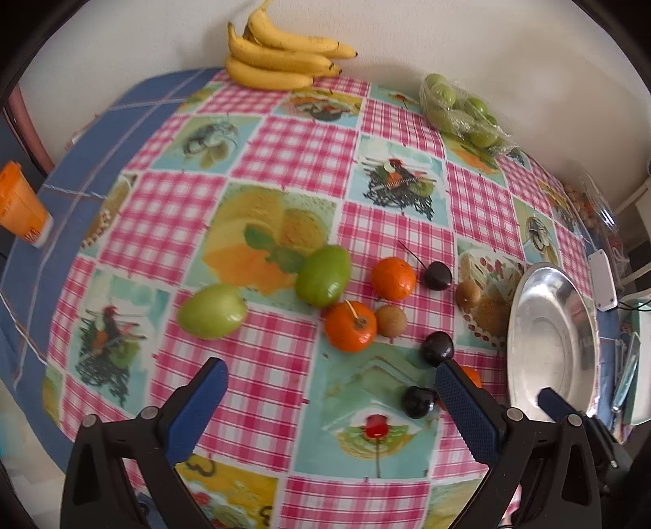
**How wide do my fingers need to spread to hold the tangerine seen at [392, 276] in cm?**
Around 3.4 centimeters.

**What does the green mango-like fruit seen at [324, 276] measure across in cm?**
Around 3.4 centimeters.

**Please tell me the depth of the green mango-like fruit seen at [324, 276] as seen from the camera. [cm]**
Around 17.5 centimeters.

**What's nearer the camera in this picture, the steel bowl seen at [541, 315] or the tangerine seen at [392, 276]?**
The tangerine.

